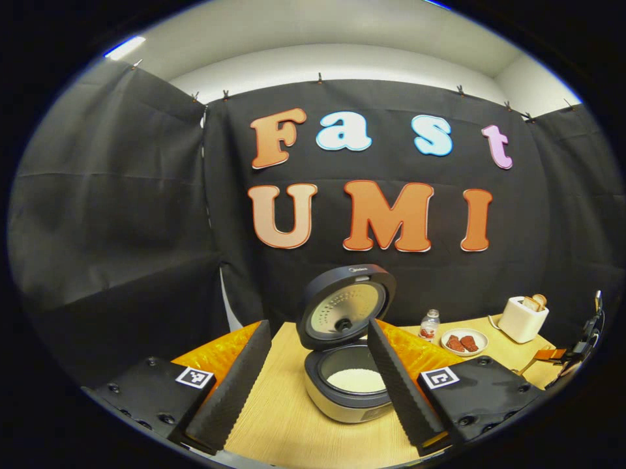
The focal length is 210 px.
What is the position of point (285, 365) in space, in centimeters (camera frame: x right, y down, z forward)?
(-9.2, 49.4, 55.9)

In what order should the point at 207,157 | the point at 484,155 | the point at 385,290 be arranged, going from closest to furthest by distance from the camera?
1. the point at 385,290
2. the point at 484,155
3. the point at 207,157

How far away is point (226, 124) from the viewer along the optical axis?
2.961ft

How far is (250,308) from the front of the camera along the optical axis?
1062mm

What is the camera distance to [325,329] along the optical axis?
0.43 meters

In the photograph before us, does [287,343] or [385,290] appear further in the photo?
[287,343]

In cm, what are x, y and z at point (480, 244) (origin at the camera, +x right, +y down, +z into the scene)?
(74.8, 4.8, 71.1)

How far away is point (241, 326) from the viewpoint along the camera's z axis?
1.05 meters

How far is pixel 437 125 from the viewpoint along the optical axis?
2.288 ft

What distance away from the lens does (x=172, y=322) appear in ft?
2.04

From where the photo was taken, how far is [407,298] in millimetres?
805

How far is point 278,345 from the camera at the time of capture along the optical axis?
2.267 ft

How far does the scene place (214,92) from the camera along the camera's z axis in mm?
851

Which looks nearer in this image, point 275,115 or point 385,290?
point 385,290

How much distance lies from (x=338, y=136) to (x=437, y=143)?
17.49 inches

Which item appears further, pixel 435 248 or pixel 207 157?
pixel 207 157

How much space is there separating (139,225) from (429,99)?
1.38 m

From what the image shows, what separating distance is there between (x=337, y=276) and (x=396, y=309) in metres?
0.63

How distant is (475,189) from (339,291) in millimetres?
815

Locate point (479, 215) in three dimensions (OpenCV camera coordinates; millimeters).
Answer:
(735, -97, 701)

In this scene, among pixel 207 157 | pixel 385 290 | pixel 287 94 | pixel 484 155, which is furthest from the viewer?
pixel 207 157

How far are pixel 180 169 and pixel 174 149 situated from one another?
0.12 meters

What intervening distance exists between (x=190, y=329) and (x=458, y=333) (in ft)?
3.74
